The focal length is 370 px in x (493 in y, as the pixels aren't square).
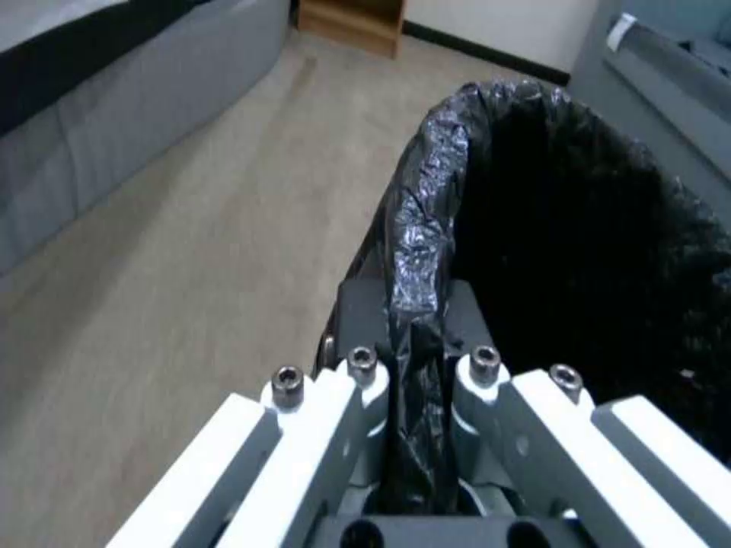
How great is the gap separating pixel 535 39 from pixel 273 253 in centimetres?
157.4

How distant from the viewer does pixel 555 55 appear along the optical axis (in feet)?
5.573

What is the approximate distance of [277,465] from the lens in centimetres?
6.6

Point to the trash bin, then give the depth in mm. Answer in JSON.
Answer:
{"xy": [426, 198], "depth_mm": 124}

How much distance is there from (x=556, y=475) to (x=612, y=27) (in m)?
1.756

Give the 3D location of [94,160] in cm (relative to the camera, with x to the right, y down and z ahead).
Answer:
(-45.2, -14.0, 61.2)

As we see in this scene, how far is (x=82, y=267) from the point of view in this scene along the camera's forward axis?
56.2 cm

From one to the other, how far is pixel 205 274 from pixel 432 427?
588 mm

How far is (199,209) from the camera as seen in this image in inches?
27.53

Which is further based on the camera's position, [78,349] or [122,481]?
[78,349]

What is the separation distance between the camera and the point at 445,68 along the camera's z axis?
60.56 inches

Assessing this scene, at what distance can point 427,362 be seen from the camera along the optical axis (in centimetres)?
9.5

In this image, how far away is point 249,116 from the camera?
0.951 m

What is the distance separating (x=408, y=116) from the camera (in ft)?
3.815

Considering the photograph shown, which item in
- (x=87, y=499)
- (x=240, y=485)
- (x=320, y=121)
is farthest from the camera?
(x=320, y=121)

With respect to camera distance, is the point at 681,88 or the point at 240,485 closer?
the point at 240,485

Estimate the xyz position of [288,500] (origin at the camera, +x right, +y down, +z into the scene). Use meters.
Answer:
(-0.013, 0.028, 0.060)

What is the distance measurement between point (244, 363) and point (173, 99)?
19.08 inches
